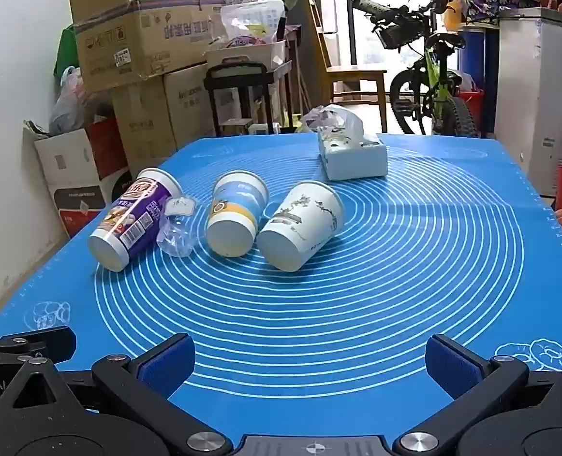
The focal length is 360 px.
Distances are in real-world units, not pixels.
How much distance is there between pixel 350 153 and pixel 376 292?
251 millimetres

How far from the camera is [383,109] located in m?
1.902

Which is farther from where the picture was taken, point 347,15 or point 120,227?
point 347,15

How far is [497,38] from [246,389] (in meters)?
2.126

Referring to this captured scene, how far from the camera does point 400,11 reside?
1.204 metres

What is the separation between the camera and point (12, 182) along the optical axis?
106.9 cm

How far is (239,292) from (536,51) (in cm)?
145.9

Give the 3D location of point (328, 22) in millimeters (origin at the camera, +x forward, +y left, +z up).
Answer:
(2313, -308, 1497)

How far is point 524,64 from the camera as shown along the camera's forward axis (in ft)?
3.890

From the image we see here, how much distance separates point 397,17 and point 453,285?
53.41 inches

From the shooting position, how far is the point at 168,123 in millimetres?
983

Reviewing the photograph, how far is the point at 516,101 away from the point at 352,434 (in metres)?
1.704

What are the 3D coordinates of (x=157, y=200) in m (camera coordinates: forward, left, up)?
(0.423, 0.150, 0.035)

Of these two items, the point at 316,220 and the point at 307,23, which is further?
the point at 307,23

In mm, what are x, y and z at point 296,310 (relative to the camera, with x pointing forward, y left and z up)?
(306, -13, -71)

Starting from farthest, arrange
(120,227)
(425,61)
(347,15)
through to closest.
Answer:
1. (347,15)
2. (425,61)
3. (120,227)

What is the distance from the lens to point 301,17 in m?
1.800

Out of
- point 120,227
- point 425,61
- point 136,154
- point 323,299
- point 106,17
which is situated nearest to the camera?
point 323,299

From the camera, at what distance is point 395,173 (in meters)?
0.529

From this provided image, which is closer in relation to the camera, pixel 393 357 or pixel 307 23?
pixel 393 357

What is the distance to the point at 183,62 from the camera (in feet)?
3.120

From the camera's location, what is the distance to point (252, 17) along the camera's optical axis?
3.034 feet

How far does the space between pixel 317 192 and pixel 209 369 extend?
0.199m
